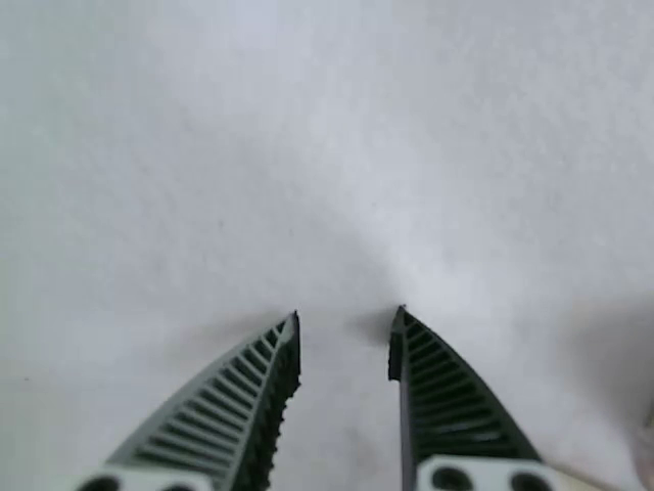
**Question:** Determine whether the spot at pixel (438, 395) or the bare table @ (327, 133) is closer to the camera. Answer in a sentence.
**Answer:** The spot at pixel (438, 395) is the nearer one.

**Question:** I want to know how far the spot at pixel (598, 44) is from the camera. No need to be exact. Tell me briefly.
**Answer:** Around 11 centimeters.

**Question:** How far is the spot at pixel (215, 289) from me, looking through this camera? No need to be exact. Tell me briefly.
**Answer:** Close to 13 centimeters.

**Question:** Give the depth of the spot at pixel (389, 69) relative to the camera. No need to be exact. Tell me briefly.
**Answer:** Close to 11 centimeters.

